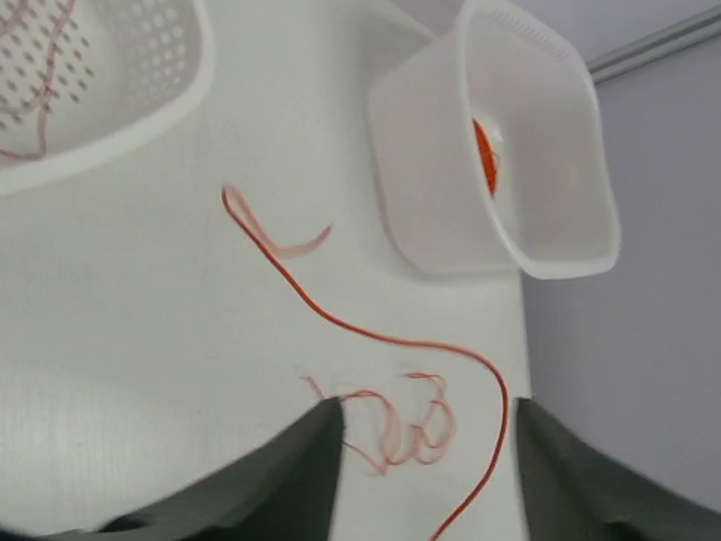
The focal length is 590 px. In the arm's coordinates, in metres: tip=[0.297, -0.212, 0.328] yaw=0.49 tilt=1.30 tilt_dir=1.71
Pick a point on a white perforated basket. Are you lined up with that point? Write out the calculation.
White perforated basket: at (89, 81)
Going straight down, the gripper lands at: (16, 455)
Offset right in the image ≈ 0.002 m
Offset up in the image ≈ 0.254 m
Image right, in the arm's axes = (cos(yaw), sin(yaw)) = (cos(0.49), sin(0.49)) = (0.882, 0.471)
Image up, in the arm's axes = (-sin(yaw), cos(yaw)) = (-0.471, 0.882)
Move = offset right · image right + offset up · image up = 0.002 · (0.882, 0.471) + 0.254 · (-0.471, 0.882) = (-0.118, 0.225) m
New position = tip + move = (0.297, -0.212) + (-0.118, 0.225) = (0.179, 0.013) m
Length of the move = √((-0.118)² + 0.225²) = 0.254 m
Lined up (within 0.02 m)? 0.254 ≥ 0.02, so no
